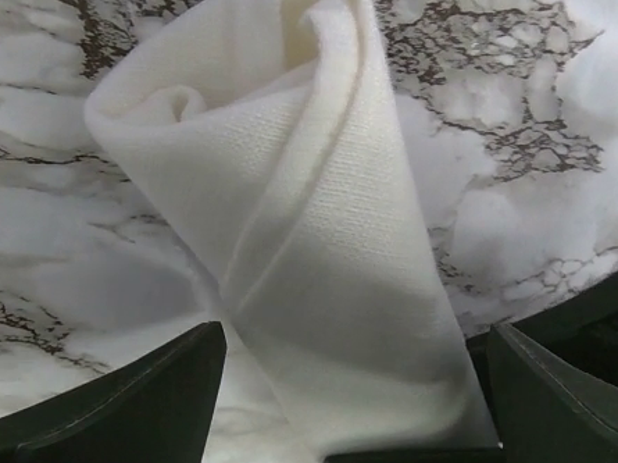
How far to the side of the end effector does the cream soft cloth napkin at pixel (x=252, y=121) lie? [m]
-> 0.020 m left
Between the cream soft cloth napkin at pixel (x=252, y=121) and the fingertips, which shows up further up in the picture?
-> the cream soft cloth napkin at pixel (x=252, y=121)
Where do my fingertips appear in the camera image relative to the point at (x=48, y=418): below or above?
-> above
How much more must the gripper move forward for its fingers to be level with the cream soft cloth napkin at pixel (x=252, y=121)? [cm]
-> 1.4 cm
